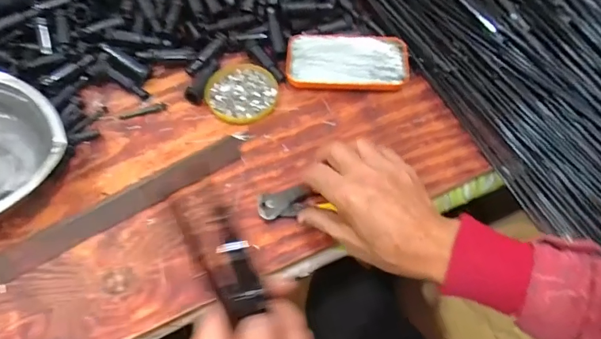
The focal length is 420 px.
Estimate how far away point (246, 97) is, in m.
0.520
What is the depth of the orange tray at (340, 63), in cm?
53.4
